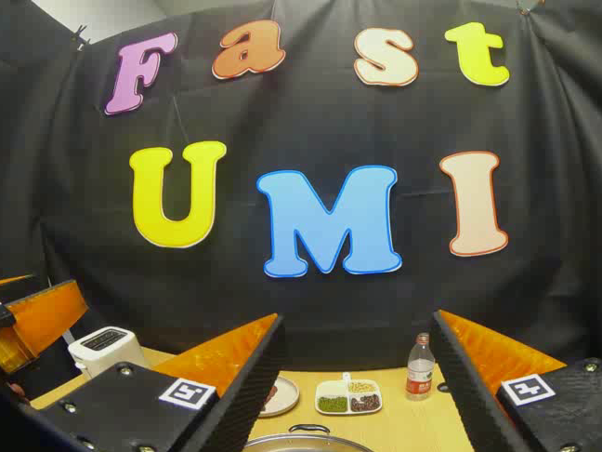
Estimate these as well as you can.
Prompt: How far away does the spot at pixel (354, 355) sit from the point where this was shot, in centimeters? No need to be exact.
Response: About 72 cm from the camera.

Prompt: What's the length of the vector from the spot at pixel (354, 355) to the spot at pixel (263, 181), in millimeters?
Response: The distance is about 560 mm.

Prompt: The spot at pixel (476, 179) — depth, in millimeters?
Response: It's 641 mm away.

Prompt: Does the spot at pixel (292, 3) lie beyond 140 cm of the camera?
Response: No.

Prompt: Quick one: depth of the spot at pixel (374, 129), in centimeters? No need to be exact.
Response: About 68 cm from the camera.

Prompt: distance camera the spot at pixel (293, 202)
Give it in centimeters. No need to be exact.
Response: Estimated at 71 cm.

